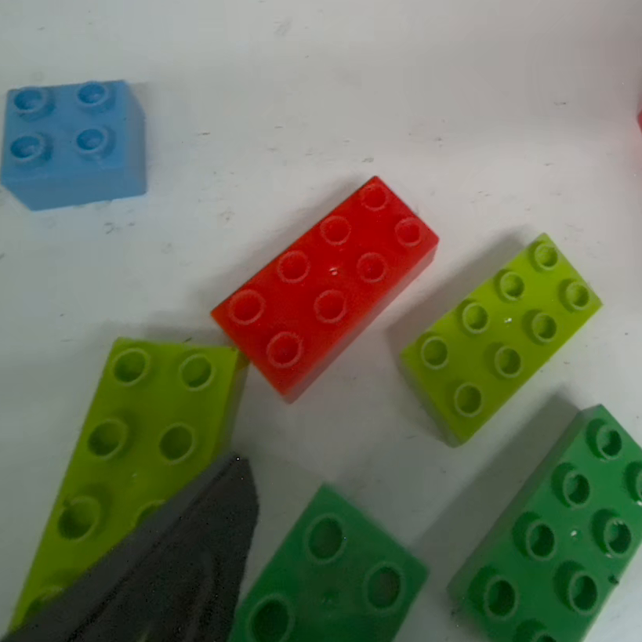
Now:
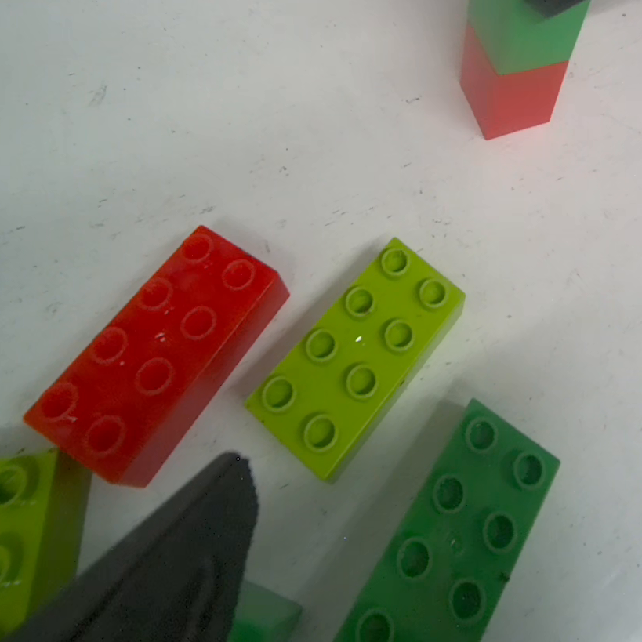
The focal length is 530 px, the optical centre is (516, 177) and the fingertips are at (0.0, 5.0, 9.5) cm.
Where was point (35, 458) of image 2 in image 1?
[218, 353]
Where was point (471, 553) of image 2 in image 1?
[590, 550]
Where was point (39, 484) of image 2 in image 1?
[222, 377]
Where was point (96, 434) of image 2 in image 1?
[277, 346]
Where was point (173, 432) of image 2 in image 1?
[330, 361]
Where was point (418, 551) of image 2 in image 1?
[543, 534]
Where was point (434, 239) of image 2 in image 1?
[566, 242]
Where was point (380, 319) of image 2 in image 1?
[528, 307]
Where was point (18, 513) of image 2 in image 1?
[205, 398]
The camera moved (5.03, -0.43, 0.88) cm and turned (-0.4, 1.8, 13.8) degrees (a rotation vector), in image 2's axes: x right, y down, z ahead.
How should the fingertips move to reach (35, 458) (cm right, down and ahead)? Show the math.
Match in image 1: (218, 353)
Lens distortion: small
Corrected for the turn = (218, 353) rotated by (0.4, -1.8, -13.8) degrees = (248, 421)
Shift in x = 248 - 35 = 213 px
Pixels from centre = 248 - 516 = -268 px
Depth = (focal length * move right - pixels from centre * move ahead) / shift = (530 * 5.03 - (-268) * 0.88) / 213 = (2665.9 - (-235.84)) / 213 = 2901.74 / 213 = 13.6 cm
Right of the camera ~ -12.4 cm
Down from the camera ~ 6.8 cm
From the fingertips = (right, down, depth) - fingertips = (-12.4, 6.8, 13.6) - (0.0, 5.0, 9.5) = (-12.4, 1.8, 4.1) cm
Between the fingers? no
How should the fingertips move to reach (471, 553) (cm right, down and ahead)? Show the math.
Match in image 1: (590, 550)
Lens distortion: small
Corrected for the turn = (590, 550) rotated by (0.4, -1.8, -13.8) degrees = (658, 516)
Shift in x = 658 - 471 = 187 px
Pixels from centre = 658 - 516 = 142 px
Depth = (focal length * move right - pixels from centre * move ahead) / shift = (530 * 5.03 - 142 * 0.88) / 187 = (2665.9 - 124.96) / 187 = 2540.94 / 187 = 13.6 cm
Right of the camera ~ -1.1 cm
Down from the camera ~ 9.1 cm
From the fingertips = (right, down, depth) - fingertips = (-1.1, 9.1, 13.6) - (0.0, 5.0, 9.5) = (-1.1, 4.1, 4.1) cm
Between the fingers? no
